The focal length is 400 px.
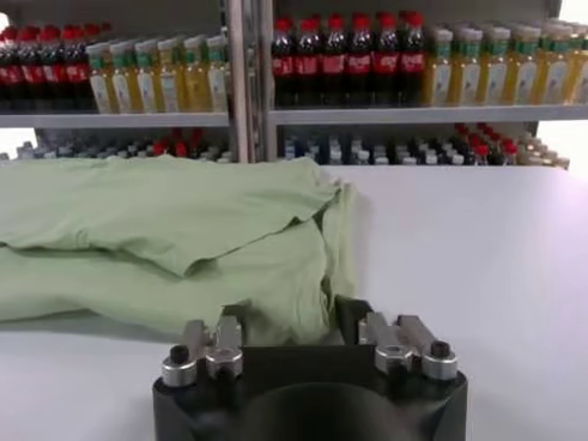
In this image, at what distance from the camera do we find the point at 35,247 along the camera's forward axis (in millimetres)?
299

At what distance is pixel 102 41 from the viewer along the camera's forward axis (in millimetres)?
1220

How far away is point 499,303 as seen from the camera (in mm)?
241

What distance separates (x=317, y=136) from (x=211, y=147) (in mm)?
369

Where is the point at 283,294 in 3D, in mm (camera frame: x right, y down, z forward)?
(-7, 45, 241)

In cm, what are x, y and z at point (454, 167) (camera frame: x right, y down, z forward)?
(18.3, -6.0, 45.5)

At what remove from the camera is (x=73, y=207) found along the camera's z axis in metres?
0.37

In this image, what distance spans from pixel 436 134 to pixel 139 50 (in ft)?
3.19

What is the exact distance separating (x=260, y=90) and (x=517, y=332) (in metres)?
1.01

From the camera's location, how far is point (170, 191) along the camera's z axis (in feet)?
1.32

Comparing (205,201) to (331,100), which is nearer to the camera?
(205,201)

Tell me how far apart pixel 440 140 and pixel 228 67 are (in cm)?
72.8

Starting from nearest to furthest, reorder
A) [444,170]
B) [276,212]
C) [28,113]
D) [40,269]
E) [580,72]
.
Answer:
[40,269]
[276,212]
[444,170]
[580,72]
[28,113]

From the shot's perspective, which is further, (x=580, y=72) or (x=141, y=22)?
(x=141, y=22)

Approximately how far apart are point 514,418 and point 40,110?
143.4 cm

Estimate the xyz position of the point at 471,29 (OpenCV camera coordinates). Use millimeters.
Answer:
(473, -509, 1067)

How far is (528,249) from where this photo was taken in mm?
295

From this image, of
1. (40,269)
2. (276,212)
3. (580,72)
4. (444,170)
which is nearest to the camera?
(40,269)

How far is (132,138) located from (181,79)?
0.43 m

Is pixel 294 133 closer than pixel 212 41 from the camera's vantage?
No

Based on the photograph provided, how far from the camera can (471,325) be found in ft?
0.73

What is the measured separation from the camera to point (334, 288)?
0.25m

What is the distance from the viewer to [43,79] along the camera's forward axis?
3.857 ft
